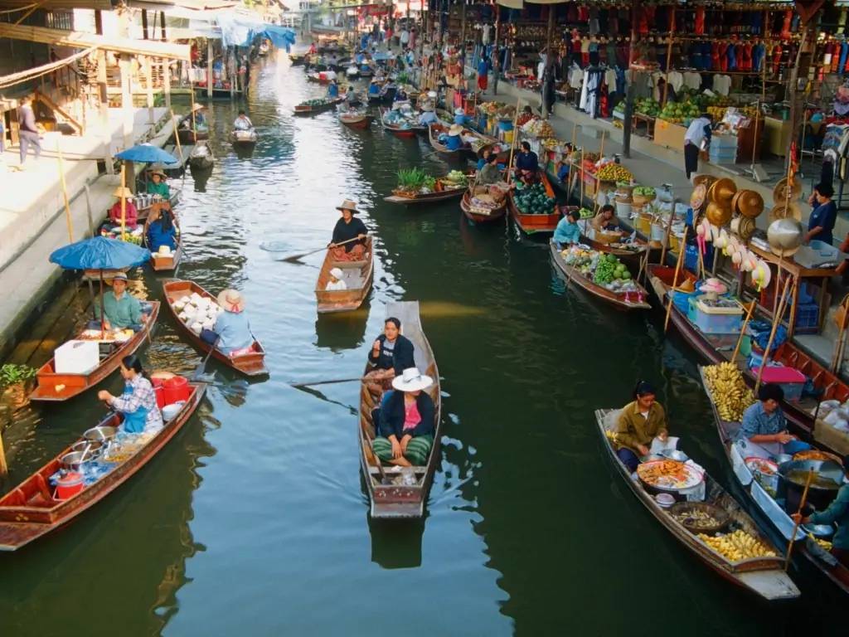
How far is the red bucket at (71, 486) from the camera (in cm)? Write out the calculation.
Edges: (69, 471), (69, 498)
Real span ~ 26.5 cm
Apparent span = 498 - 471 = 27 px
Focal length ~ 850 px
Depth = focal length * real span / apparent span = 850 * 26.5 / 27 = 834.3 cm
